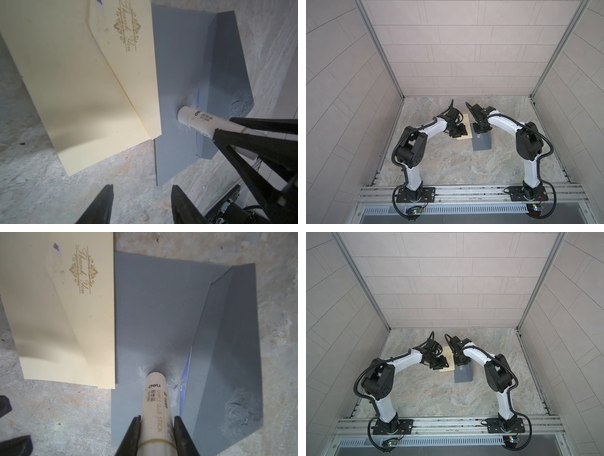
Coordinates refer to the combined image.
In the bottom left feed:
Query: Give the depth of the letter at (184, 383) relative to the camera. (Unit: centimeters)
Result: Around 14.2 centimeters.
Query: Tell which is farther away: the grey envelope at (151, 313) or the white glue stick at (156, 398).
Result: It would be the grey envelope.
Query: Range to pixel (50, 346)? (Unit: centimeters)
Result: I'd estimate 14.1 centimeters.
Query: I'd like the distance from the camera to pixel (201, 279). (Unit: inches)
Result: Close to 4.6 inches.
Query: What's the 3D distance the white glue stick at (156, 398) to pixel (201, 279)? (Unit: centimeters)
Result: It's about 10.8 centimeters.
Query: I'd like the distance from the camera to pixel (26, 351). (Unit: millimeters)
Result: 145 millimeters or so.
